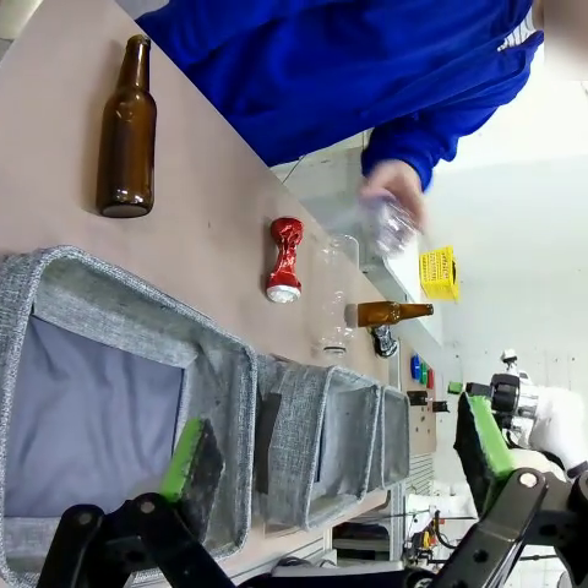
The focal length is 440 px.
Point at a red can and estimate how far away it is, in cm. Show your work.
Location: (286, 257)
Edge pixels: (282, 303), (285, 217)
Apparent size = √((285 − 282)² + (303 − 217)²) = 86 px
Actual size ≈ 13.0 cm
Depth = focal length × actual size / apparent size = 440 × 13.0 / 86 = 66.5 cm
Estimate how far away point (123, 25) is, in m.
0.393
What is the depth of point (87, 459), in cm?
33.1
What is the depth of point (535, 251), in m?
3.110
